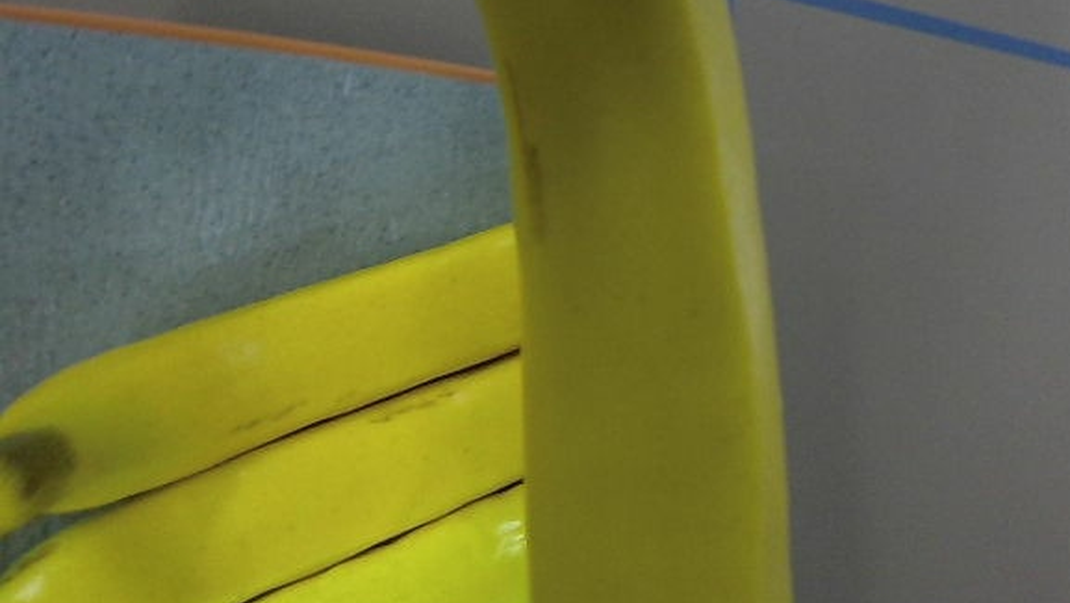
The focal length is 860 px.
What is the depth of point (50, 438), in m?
0.184
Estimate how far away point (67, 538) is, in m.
0.191
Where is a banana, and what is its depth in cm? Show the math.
Pixel: (657, 474)
Opposite edges: (520, 247), (760, 219)
Size in pixels = √((760 − 520)² + (247 − 219)²) = 242 px
True size ≈ 3.5 cm
Depth = focal length × true size / size in pixels = 860 × 3.5 / 242 = 12.4 cm
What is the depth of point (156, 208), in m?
0.205
